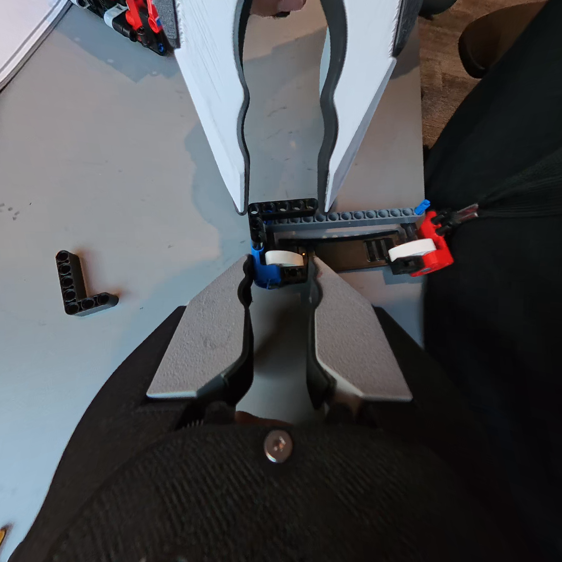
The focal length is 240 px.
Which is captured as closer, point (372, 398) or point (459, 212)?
point (372, 398)

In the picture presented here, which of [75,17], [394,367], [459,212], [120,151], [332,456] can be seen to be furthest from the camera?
[75,17]

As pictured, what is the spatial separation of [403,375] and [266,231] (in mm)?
102

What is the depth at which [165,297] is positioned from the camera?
0.143m

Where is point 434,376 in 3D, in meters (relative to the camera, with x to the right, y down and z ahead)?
(0.044, 0.028, 0.068)

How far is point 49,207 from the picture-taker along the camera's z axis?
0.149 meters

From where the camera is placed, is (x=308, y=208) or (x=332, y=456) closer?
(x=332, y=456)

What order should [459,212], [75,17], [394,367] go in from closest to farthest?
[394,367] < [459,212] < [75,17]

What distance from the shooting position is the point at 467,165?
0.152 meters

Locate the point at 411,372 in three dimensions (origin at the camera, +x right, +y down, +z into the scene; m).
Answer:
(0.038, 0.027, 0.069)

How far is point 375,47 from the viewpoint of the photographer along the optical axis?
85mm

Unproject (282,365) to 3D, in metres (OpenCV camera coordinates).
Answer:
(0.001, 0.051, 0.141)

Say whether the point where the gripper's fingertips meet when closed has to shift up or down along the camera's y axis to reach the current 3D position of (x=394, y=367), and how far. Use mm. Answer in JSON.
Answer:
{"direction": "down", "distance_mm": 41}

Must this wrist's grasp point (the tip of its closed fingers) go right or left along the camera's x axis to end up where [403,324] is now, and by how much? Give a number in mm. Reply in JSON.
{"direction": "right", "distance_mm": 81}

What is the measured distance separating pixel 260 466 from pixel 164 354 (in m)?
0.045

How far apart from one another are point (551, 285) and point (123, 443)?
16.2 cm

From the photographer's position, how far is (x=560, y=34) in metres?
0.122

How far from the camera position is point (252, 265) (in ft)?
0.422

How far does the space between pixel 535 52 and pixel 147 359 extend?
0.810ft

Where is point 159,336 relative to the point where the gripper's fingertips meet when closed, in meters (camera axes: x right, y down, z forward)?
(-0.041, 0.034, -0.072)

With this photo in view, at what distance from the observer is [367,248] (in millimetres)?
159

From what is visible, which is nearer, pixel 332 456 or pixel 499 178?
pixel 332 456

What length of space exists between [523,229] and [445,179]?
0.071 m

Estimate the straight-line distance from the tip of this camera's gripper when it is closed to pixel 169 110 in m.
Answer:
0.142

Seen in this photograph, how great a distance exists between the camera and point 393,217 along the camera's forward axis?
147 millimetres

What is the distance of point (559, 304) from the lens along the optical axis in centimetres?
9.7

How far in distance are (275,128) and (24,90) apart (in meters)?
0.180
